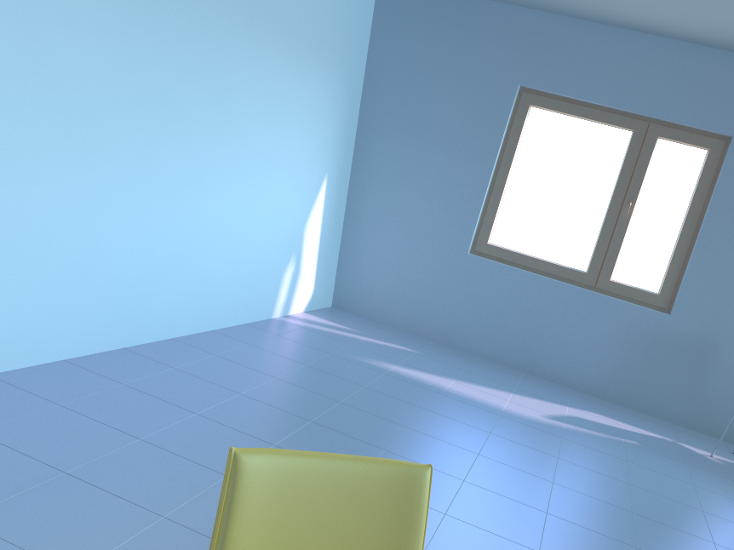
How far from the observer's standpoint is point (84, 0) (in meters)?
2.76

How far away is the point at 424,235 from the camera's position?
5.68 metres

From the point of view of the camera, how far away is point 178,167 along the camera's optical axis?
3546 millimetres

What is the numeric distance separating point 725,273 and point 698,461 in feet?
4.49

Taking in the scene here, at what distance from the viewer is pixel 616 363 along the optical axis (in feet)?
17.5

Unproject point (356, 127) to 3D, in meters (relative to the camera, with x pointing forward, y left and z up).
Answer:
(5.78, 0.08, 1.13)

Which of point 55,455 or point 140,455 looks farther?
point 140,455

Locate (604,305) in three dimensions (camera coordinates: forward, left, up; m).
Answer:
(5.32, -1.68, -0.21)

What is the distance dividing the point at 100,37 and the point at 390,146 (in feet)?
10.1

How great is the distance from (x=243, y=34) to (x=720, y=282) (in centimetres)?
349

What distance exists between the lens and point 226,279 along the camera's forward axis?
4.29 meters

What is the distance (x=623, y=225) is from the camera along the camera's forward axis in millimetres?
5307

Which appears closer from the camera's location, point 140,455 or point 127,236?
point 140,455

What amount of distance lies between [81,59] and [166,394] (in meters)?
1.36

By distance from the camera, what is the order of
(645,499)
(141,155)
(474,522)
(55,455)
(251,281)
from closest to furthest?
(55,455) → (474,522) → (141,155) → (645,499) → (251,281)

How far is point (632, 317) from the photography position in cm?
527

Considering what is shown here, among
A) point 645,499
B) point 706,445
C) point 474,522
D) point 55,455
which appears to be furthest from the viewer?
point 706,445

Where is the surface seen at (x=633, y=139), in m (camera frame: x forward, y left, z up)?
(5.25, -1.86, 0.94)

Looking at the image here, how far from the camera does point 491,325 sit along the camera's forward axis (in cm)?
557

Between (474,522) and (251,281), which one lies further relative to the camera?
(251,281)

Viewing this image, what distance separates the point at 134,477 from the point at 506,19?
4279 mm

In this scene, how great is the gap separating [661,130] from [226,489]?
16.0 ft

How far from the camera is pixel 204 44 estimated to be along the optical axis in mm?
3564
